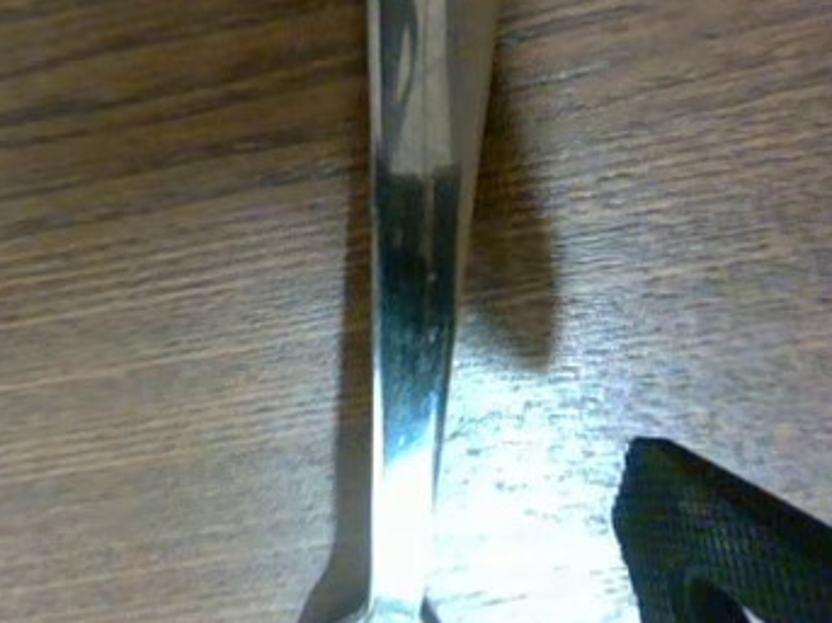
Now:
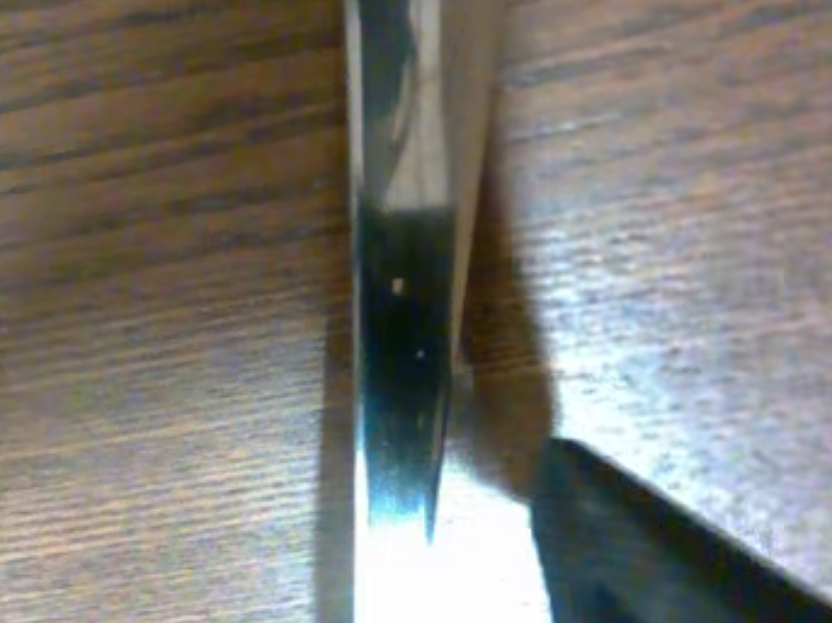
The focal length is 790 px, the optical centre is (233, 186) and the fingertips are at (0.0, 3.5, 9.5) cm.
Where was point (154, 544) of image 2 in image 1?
[189, 458]
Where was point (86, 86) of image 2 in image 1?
[136, 40]
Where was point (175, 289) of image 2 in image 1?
[211, 225]
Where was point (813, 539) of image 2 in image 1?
[779, 449]
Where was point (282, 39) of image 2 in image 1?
out of view
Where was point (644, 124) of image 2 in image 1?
[628, 73]
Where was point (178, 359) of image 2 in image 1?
[214, 288]
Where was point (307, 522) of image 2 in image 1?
[327, 438]
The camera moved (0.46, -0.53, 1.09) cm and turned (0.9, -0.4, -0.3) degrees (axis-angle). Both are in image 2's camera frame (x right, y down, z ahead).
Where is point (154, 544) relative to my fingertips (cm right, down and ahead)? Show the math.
Same point in image 1: (189, 458)
Lens distortion: small
Corrected for the turn = (189, 458) rotated by (-0.9, 0.4, 0.3) degrees = (193, 472)
Parallax in y = 472 - 544 = -72 px
Pixels from centre = 472 - 186 = 286 px
Depth = (focal length · move down - pixels from centre · move ahead) / parallax = (790 · (-0.53) - 286 · 1.09) / (-72) = (-418.7 - 311.74) / (-72) = -730.44 / (-72) = 10.1 cm
Right of the camera = (x - centre x) · depth / focal length = (154 - 233) · 10.1 / 790 = -1.0 cm
Down from the camera = (y - centre y) · depth / focal length = (544 - 186) · 10.1 / 790 = 4.6 cm
Offset = (right, down, depth) - fingertips = (-1.0, 4.6, 10.1) - (0.0, 3.5, 9.5) = (-1.0, 1.1, 0.6) cm
Is that point where the fingertips would close? maybe
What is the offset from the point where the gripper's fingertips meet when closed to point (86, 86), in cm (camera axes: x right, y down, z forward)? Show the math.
Same point in image 1: (136, 40)
Lens distortion: small
Corrected for the turn = (136, 40) rotated by (-0.9, 0.4, 0.3) degrees = (143, 52)
Parallax in x = 143 - 86 = 57 px
Pixels from centre = 143 - 233 = -90 px
Depth = (focal length · move right - pixels from centre · move ahead) / parallax = (790 · 0.46 - (-90) · 1.09) / 57 = (363.4 - (-98.1)) / 57 = 461.5 / 57 = 8.1 cm
Right of the camera = (x - centre x) · depth / focal length = (86 - 233) · 8.1 / 790 = -1.5 cm
Down from the camera = (y - centre y) · depth / focal length = (86 - 186) · 8.1 / 790 = -1.0 cm
Offset = (right, down, depth) - fingertips = (-1.5, -1.0, 8.1) - (0.0, 3.5, 9.5) = (-1.5, -4.5, -1.4) cm
Is that point where the fingertips would close? no
